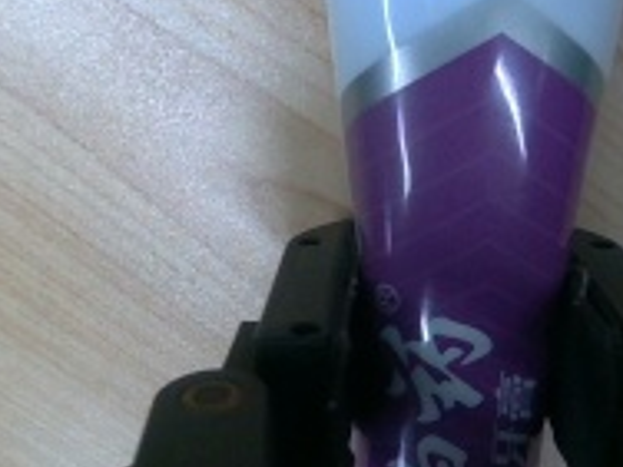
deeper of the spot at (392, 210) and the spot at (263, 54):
The spot at (263, 54)
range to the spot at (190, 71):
10.1 centimetres
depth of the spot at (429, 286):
6.9 centimetres
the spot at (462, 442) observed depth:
7.2 centimetres
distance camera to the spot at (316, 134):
10.2 centimetres
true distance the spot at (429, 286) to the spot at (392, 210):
0.8 centimetres
